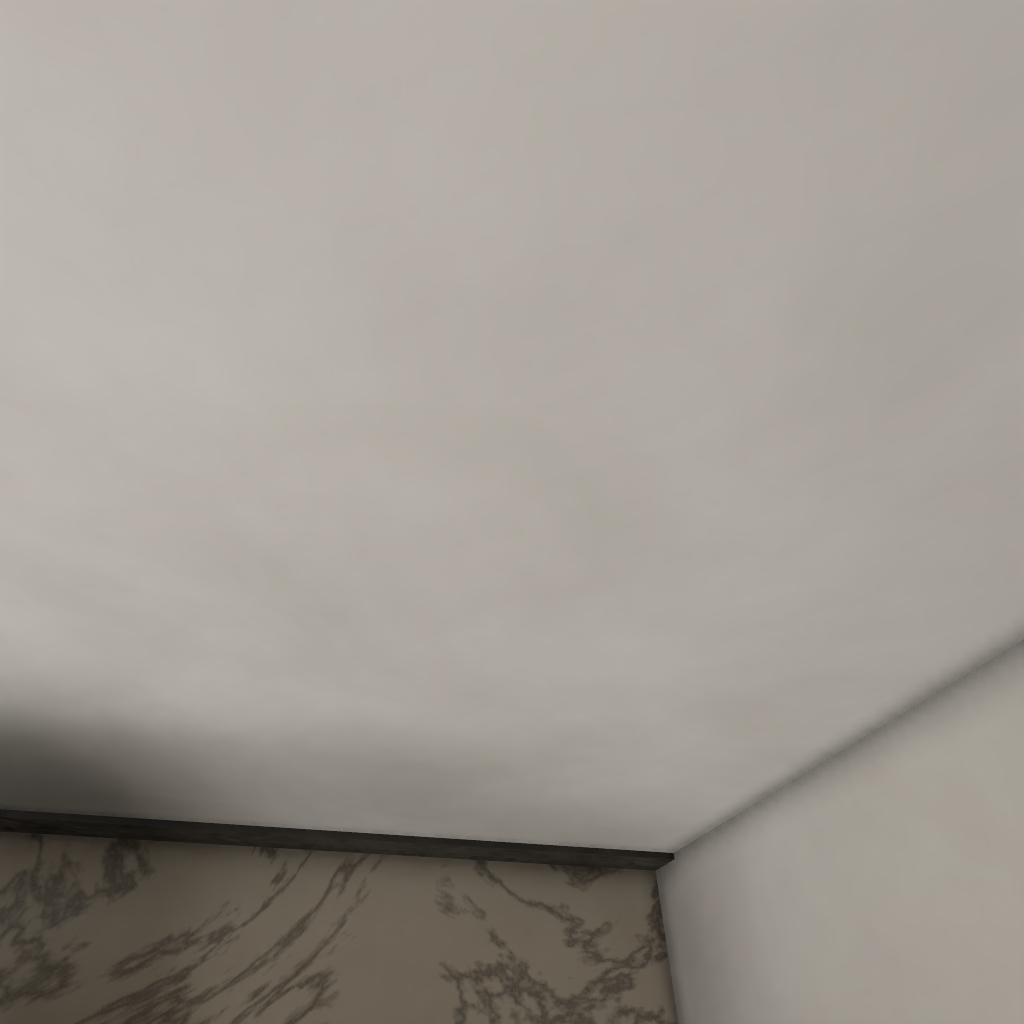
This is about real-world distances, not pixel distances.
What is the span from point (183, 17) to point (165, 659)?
0.490 metres

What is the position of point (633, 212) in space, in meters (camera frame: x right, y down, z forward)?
(0.052, -0.128, 0.233)

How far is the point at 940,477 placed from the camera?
339mm

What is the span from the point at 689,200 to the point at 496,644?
367mm

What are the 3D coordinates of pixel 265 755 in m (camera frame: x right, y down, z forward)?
(-0.305, 0.301, 0.674)

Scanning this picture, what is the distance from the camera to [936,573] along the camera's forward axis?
1.336 ft

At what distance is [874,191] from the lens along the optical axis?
227 mm

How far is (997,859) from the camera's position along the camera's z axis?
46.5 cm

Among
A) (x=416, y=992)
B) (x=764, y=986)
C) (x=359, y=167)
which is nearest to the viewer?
(x=359, y=167)

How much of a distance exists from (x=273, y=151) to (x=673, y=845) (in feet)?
3.613

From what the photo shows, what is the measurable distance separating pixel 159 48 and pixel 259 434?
0.175m

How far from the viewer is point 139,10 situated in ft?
0.621

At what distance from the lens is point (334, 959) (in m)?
0.864

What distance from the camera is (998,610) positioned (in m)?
0.440

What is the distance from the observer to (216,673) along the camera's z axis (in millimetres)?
526

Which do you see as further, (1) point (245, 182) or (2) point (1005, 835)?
(2) point (1005, 835)

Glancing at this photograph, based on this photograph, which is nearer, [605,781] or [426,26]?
[426,26]

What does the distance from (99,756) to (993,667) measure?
983mm

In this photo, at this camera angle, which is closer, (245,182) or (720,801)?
(245,182)

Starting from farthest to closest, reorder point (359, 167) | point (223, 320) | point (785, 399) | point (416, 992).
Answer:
point (416, 992), point (785, 399), point (223, 320), point (359, 167)

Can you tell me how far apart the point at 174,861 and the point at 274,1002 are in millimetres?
273

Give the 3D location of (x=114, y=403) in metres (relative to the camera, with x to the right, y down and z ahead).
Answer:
(-0.223, -0.061, 0.305)

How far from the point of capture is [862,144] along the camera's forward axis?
0.215 m
